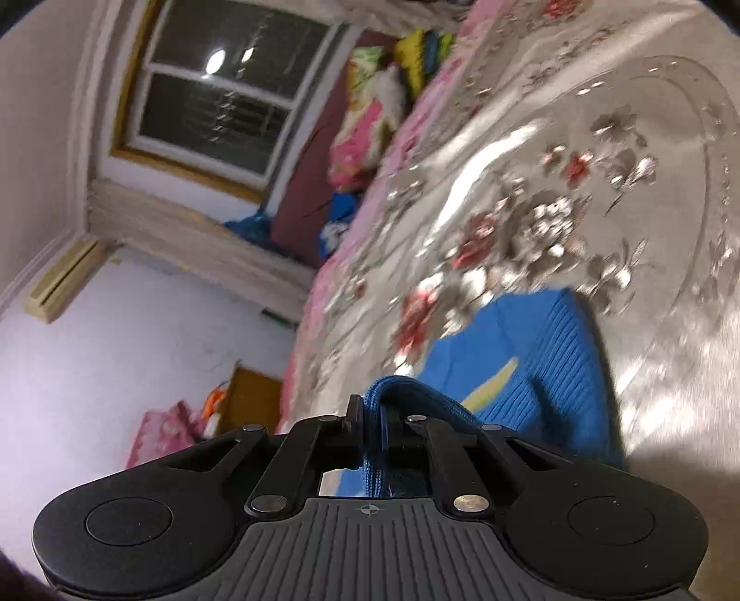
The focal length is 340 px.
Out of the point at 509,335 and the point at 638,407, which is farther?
the point at 509,335

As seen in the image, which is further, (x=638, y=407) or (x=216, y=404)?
(x=216, y=404)

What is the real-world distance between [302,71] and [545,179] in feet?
7.170

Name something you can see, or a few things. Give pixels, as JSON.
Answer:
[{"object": "window", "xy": [218, 102]}]

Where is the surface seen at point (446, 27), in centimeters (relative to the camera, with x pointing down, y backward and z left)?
(-137.6, -115.5, -35.2)

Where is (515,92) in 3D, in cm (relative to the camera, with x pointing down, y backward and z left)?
(-29.9, -35.2, -19.0)

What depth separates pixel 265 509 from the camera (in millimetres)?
54

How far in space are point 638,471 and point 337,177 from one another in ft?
5.837

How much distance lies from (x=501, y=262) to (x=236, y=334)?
2349 mm

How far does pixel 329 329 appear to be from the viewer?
2.645 ft

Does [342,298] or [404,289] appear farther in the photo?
[342,298]

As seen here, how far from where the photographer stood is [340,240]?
1765 mm

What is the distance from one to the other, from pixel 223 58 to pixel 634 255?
8.418ft

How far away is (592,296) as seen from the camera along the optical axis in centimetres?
18.5

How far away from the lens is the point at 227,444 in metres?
0.075

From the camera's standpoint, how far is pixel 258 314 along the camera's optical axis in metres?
2.568

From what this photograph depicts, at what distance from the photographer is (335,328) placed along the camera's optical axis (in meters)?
0.757

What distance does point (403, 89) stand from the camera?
1.256m
